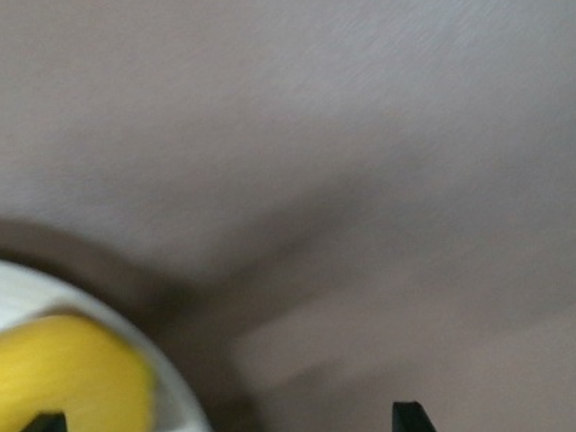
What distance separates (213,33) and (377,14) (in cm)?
5.4

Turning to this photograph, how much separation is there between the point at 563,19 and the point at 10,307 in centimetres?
21.0

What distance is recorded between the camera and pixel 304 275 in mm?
198

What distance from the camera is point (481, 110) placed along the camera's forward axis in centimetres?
18.5

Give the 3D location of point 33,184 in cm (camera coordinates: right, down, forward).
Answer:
(-9.2, -1.1, 19.5)

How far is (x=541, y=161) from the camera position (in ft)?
0.61

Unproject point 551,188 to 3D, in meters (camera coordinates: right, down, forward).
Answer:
(0.089, -0.009, 0.188)

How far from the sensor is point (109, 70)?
0.611 ft

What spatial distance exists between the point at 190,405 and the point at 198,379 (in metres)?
0.01

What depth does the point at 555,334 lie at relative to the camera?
19.8cm

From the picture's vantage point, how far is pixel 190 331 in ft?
0.67

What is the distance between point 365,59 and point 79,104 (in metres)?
0.10

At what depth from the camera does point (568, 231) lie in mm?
191

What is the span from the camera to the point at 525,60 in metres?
0.18

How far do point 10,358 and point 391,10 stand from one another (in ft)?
0.54

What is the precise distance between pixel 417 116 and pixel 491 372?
9.6cm

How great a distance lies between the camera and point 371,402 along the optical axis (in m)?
0.21

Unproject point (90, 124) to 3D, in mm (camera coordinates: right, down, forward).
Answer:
(-69, -32, 190)
